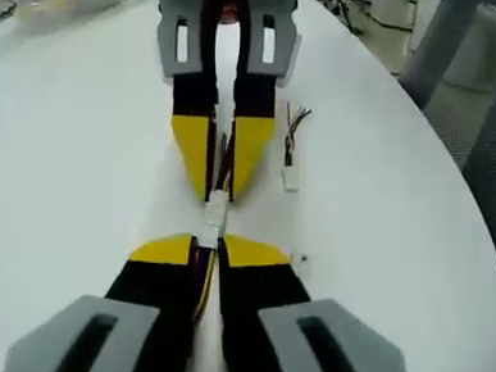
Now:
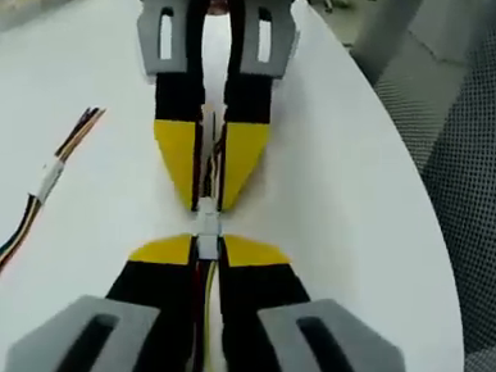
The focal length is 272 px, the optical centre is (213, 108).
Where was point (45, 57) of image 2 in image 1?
[90, 66]
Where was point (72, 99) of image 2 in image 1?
[136, 114]
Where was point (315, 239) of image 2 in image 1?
[405, 247]
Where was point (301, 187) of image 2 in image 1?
[387, 204]
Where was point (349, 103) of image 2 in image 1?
[408, 129]
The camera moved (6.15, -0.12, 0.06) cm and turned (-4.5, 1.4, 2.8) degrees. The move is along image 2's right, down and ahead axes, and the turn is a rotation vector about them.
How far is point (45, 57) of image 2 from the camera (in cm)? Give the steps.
Same point in image 1: (90, 66)
Lens distortion: too large to triangulate
Depth ≈ 33.2 cm
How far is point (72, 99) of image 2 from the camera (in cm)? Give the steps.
Same point in image 1: (136, 114)
Lens distortion: too large to triangulate
Depth ≈ 24.1 cm
